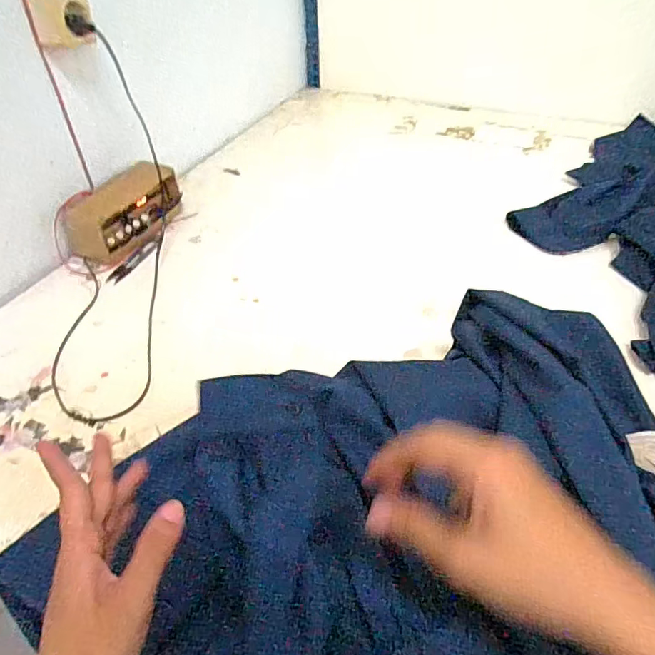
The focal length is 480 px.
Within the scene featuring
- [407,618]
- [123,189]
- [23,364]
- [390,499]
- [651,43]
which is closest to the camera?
[390,499]

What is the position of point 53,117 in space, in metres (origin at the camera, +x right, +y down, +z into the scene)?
(-0.370, -0.284, 0.642)

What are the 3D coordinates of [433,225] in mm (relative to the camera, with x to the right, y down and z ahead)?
(172, -166, 772)

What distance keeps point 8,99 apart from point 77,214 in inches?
6.03

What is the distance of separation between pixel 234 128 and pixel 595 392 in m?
0.897

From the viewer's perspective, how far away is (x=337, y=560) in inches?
14.99

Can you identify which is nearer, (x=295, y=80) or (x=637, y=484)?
(x=637, y=484)

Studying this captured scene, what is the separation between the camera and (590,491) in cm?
38.8

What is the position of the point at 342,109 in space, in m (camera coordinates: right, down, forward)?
(0.035, -0.516, 1.124)

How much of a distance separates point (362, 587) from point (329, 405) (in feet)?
0.521

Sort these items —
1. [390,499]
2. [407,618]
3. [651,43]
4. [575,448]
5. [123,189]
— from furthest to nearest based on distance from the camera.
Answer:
1. [651,43]
2. [123,189]
3. [575,448]
4. [407,618]
5. [390,499]

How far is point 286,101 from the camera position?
117.7cm

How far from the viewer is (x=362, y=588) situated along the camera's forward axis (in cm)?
37.0

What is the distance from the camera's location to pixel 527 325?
0.518 metres

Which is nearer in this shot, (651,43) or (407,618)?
(407,618)

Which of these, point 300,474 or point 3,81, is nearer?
point 300,474

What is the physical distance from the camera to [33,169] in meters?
0.642

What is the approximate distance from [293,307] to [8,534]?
1.257 ft

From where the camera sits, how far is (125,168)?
0.747 m

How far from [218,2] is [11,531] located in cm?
93.9

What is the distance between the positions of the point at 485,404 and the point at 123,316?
0.464m

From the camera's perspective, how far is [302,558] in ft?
1.234

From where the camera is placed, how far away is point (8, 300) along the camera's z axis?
0.655 metres
